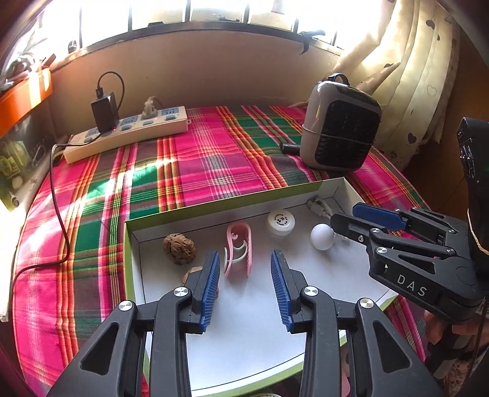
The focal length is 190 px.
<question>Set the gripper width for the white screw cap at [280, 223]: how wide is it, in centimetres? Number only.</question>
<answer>2.8</answer>
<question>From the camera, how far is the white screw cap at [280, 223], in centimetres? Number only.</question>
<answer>17.2</answer>
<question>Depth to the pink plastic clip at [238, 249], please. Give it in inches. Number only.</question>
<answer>6.2</answer>
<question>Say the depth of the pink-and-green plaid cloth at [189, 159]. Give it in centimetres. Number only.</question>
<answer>25.2</answer>
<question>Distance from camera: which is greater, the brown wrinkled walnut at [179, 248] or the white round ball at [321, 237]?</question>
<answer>white round ball</answer>
